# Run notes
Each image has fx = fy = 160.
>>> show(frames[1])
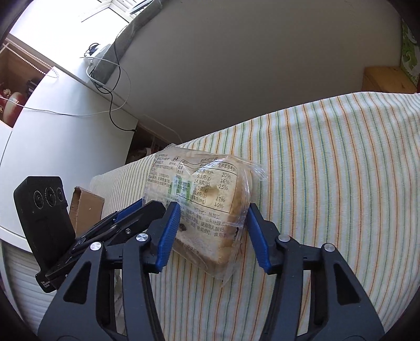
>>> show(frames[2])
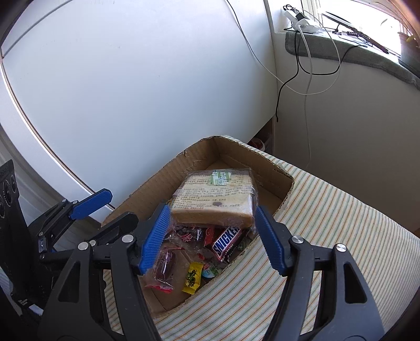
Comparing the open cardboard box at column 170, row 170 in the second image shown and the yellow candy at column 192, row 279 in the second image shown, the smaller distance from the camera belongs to the yellow candy.
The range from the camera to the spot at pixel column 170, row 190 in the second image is 271 mm.
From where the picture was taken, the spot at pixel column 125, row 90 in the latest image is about 201 mm away.
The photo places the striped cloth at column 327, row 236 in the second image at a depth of 168 mm.
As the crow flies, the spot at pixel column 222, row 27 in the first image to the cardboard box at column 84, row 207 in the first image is 525 mm.
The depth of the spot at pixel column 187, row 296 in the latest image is 162 mm.
